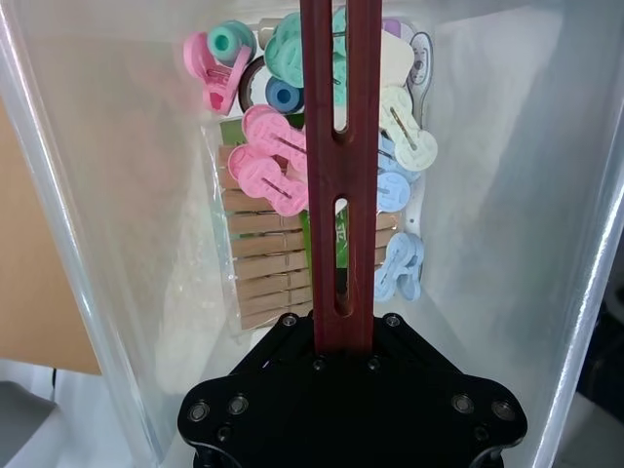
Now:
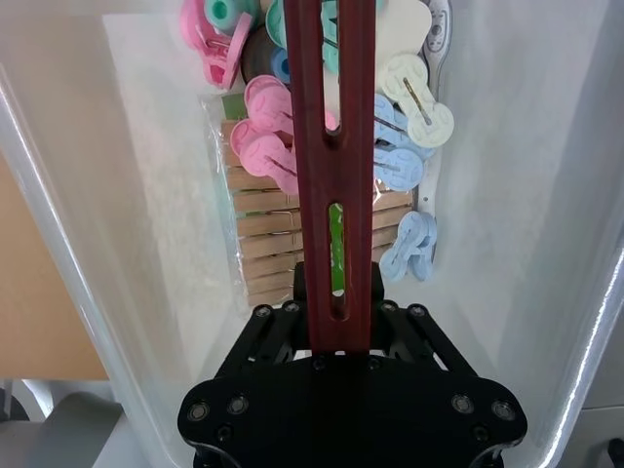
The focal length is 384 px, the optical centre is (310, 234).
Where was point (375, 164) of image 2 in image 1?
hidden
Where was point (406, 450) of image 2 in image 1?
on the gripper
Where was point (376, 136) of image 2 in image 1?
hidden
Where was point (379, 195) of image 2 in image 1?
hidden
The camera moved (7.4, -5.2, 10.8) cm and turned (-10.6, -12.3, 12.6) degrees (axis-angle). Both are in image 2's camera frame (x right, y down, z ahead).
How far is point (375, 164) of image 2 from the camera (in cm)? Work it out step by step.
Same point in image 1: hidden, so can't triangulate
Depth by eye ≈ 22.4 cm
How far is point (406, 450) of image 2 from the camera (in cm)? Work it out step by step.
Same point in image 1: it moves with the camera, so can't triangulate
Depth by eye ≈ 9.8 cm
